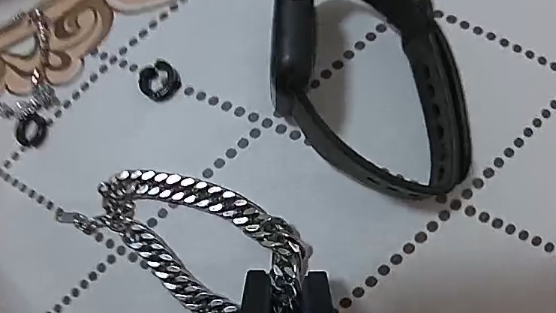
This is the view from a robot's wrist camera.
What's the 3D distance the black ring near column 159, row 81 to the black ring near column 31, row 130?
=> 2.2 in
